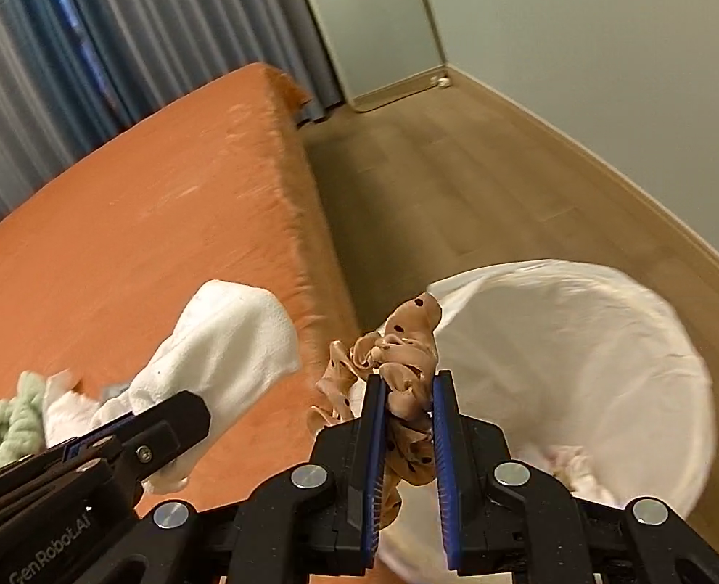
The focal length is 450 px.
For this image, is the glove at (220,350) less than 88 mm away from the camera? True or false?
false
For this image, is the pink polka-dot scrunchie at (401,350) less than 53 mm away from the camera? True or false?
false
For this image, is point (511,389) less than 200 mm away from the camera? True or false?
false
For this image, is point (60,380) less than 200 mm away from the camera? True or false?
false
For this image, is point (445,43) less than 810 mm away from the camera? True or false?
false
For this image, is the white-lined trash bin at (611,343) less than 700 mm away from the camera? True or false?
true
